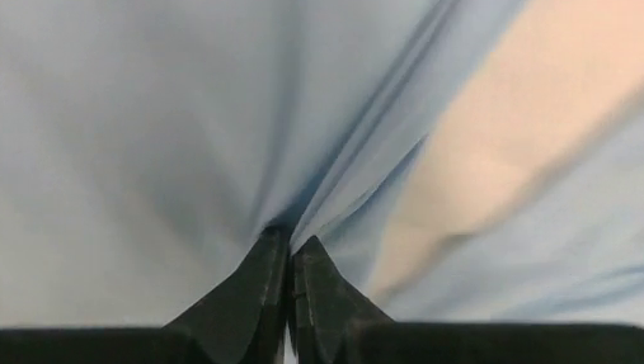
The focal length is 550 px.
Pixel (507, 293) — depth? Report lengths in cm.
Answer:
Approx. 22.2 cm.
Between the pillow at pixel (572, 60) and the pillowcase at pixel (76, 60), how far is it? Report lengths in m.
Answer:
Approx. 0.169 m.
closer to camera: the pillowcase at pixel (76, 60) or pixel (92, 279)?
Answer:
The pillowcase at pixel (76, 60).
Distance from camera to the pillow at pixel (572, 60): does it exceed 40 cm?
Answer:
No.
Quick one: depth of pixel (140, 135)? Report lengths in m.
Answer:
Approx. 0.183 m.
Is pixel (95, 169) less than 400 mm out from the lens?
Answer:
Yes.
